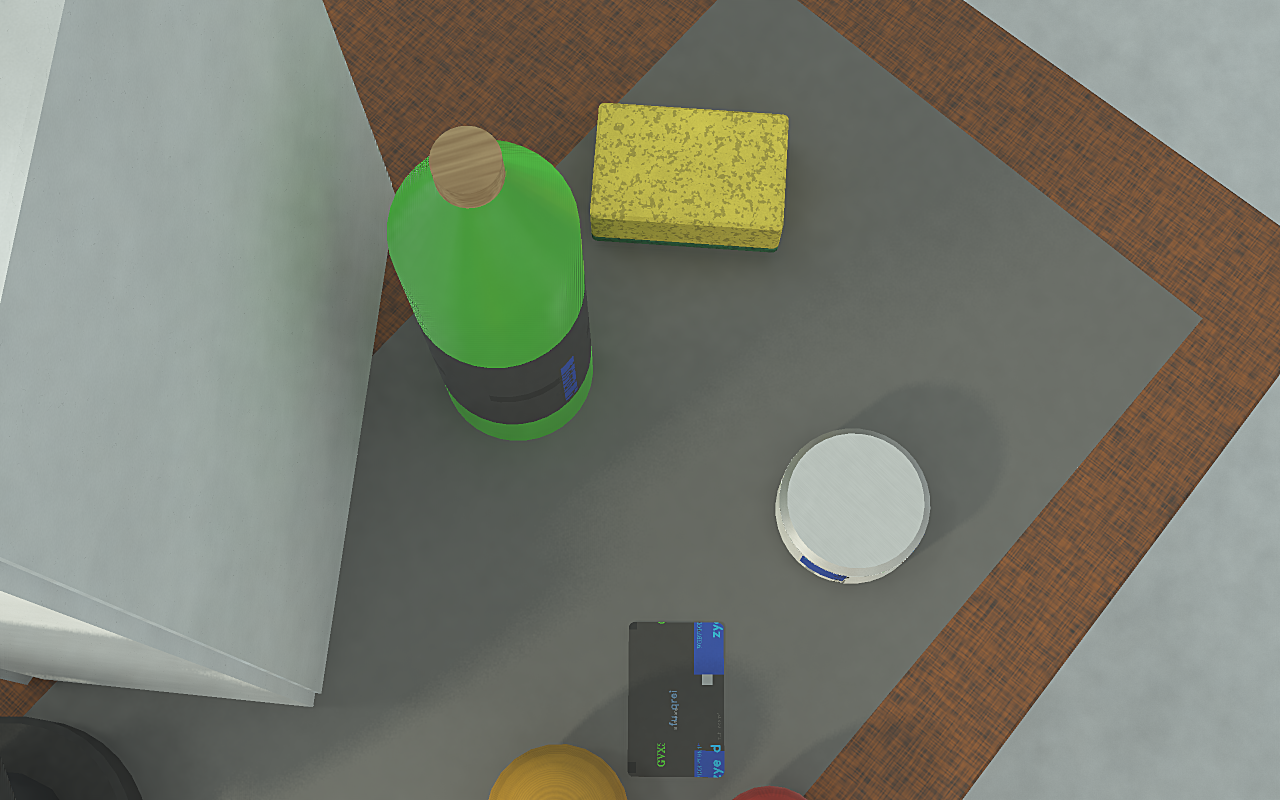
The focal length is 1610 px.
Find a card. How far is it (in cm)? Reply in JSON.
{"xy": [676, 699], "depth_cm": 90.9}
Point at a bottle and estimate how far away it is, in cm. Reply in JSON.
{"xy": [496, 281], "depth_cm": 70.7}
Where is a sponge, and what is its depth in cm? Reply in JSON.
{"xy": [689, 177], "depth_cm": 94.7}
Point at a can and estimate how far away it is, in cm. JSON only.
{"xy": [852, 505], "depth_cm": 90.3}
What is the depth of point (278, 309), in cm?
73.0
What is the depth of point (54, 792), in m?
0.86
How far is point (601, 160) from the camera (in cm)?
95.0
